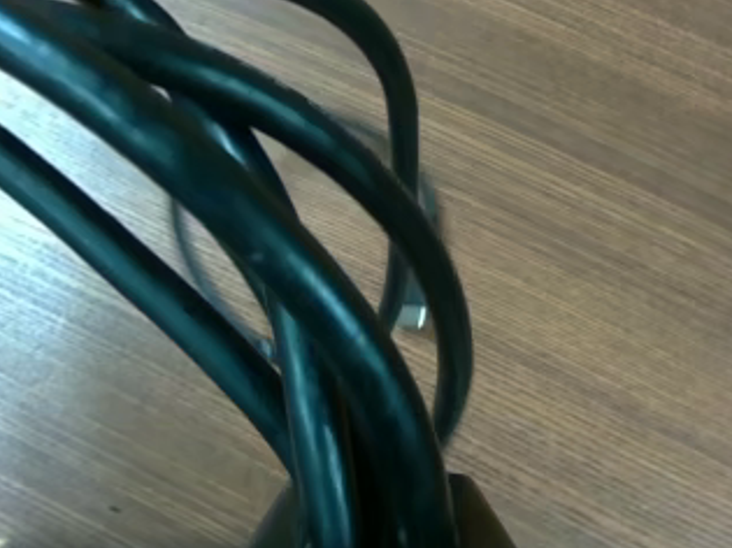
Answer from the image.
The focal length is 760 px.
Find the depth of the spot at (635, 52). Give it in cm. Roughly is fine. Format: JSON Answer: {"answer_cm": 37}
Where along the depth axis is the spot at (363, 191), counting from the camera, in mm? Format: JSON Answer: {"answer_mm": 81}
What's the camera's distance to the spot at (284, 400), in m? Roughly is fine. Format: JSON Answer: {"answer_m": 0.08}
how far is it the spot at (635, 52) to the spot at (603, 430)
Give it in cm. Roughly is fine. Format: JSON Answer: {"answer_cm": 19}
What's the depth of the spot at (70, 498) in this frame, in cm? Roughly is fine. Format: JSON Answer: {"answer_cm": 31}
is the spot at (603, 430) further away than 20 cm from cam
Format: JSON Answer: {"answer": true}
